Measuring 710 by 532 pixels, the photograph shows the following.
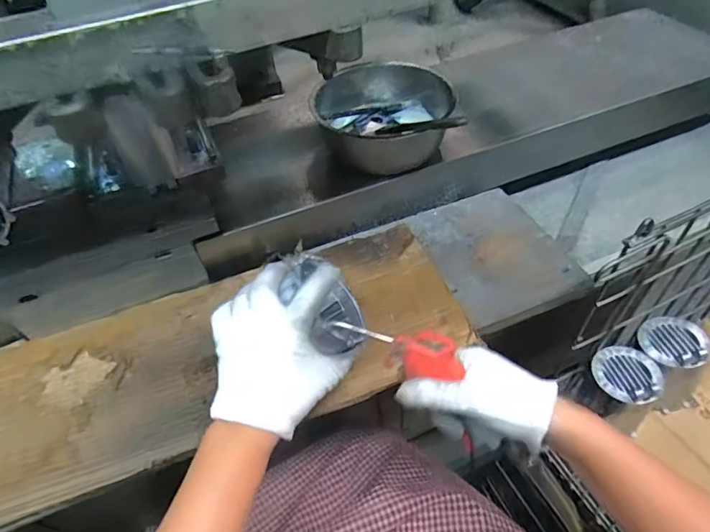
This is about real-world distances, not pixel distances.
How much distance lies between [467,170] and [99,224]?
0.494 m

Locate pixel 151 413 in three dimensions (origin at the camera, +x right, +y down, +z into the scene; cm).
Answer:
(-20.8, 15.1, 47.7)

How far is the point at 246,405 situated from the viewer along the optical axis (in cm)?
37.9

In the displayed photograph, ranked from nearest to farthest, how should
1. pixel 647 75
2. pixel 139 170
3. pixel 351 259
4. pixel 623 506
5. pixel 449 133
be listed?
pixel 623 506 < pixel 139 170 < pixel 351 259 < pixel 449 133 < pixel 647 75

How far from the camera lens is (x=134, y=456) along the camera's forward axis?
454 millimetres

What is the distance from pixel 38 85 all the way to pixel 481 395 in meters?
0.397

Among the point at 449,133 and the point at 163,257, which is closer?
the point at 163,257

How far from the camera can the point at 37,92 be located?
0.320 meters

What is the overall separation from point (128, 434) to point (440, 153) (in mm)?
509

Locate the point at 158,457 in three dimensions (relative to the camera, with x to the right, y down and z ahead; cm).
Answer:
(-19.2, 18.7, 45.4)

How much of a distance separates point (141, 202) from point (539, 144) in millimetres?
607

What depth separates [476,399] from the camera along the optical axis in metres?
0.375

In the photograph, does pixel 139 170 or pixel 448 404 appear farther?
pixel 139 170

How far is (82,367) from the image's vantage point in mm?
519

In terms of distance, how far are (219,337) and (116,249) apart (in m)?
0.206

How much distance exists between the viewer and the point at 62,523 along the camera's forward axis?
73.6 cm

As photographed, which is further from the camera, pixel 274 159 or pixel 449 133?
pixel 274 159

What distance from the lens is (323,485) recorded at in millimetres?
606

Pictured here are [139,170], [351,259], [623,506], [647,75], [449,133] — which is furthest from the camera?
[647,75]

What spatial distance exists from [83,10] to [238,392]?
298 mm

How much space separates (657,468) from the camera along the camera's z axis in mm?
353

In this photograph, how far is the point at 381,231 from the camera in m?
0.630

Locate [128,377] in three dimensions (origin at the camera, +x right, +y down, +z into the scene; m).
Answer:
(-0.246, 0.121, 0.506)
